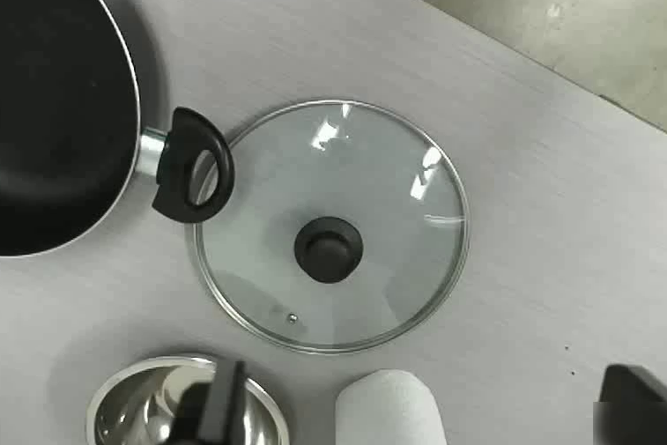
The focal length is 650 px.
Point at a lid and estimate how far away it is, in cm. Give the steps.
Position in the image: (384, 180)
Edge pixels: (281, 346), (387, 110)
Size in pixels = √((387 - 281)² + (346 - 110)²) = 259 px
Physical size ≈ 24.7 cm
Depth = focal length · physical size / size in pixels = 650 · 24.7 / 259 = 62.0 cm
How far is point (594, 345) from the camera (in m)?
0.630
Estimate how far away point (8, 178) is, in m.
0.577
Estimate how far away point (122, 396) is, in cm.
67.6
